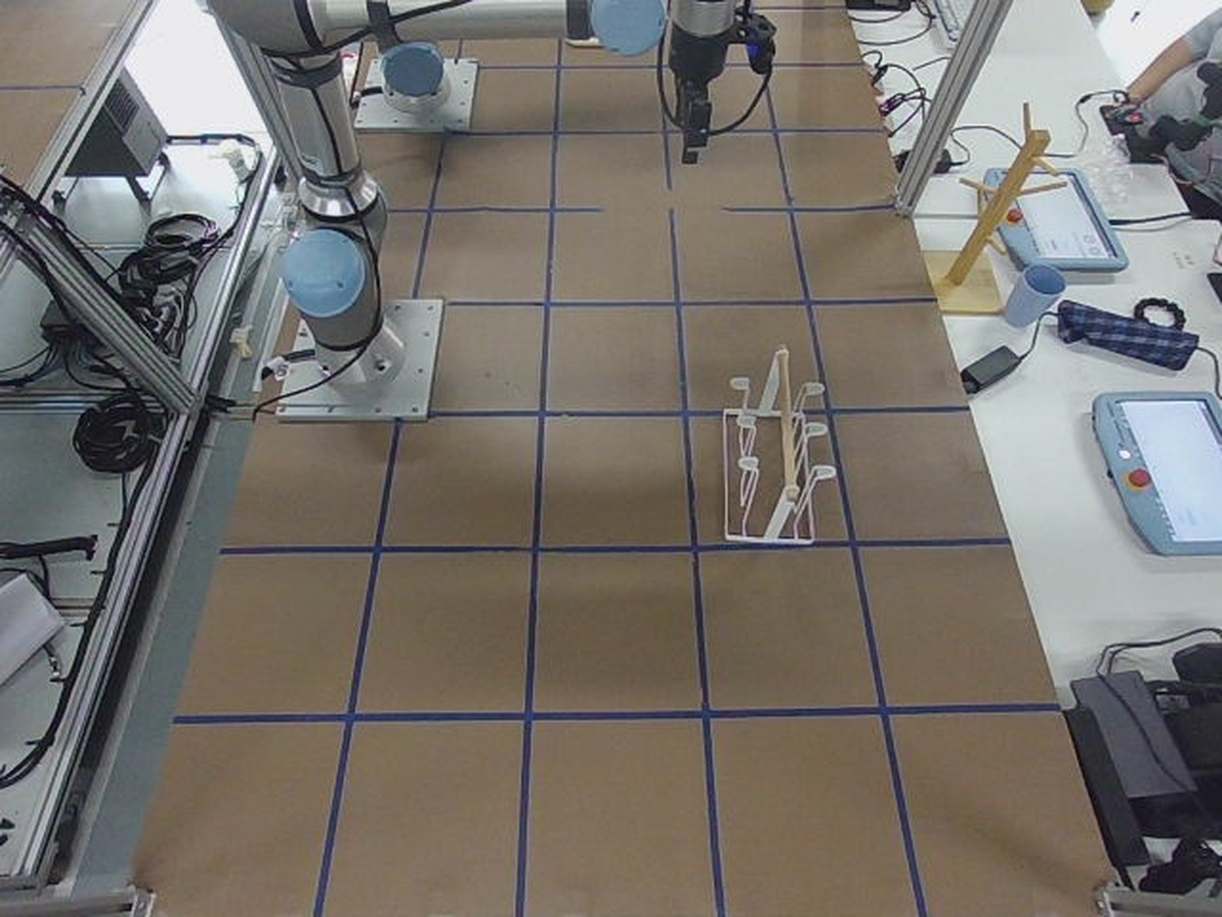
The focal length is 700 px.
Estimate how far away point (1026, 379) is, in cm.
129.9
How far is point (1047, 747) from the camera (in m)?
0.92
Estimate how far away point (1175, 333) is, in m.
1.30
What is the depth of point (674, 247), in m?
1.36
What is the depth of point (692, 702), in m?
0.95
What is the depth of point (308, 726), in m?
0.94
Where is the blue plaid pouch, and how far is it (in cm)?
(1156, 333), 129.6 cm
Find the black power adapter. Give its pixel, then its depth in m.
(1001, 360), 1.301 m
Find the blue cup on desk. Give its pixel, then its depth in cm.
(1039, 285), 130.5 cm
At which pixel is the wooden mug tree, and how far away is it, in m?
(965, 279), 1.398 m
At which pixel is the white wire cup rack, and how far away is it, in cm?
(770, 478), 111.4 cm
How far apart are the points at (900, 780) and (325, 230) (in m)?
1.10
